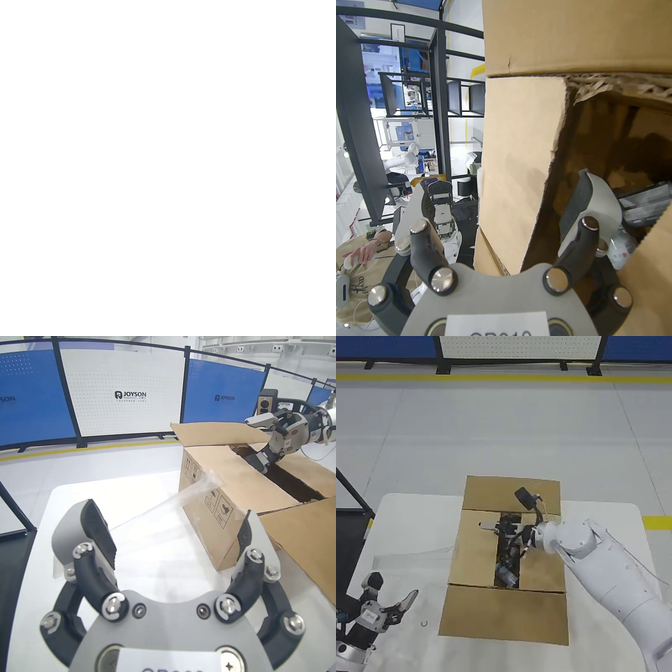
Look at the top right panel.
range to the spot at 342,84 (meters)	0.48
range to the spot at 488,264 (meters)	0.23
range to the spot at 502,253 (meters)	0.19
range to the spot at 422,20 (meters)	0.48
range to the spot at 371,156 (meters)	0.72
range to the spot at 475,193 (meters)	1.43
